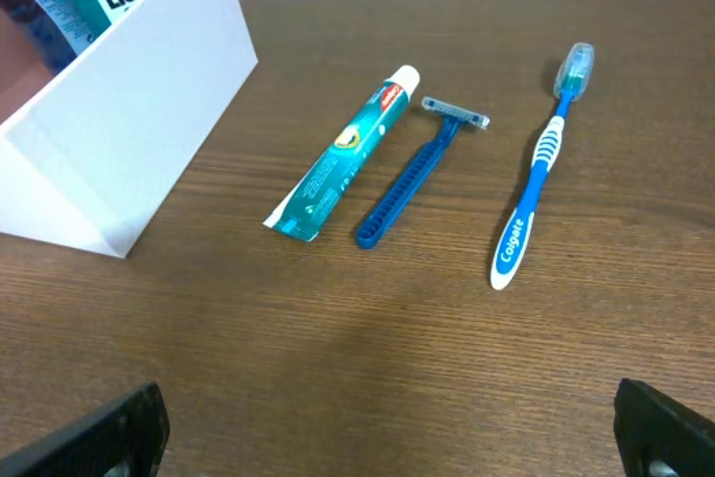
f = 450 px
The teal toothpaste tube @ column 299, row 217 sits 6.6 inches from the gripper's fingertips.
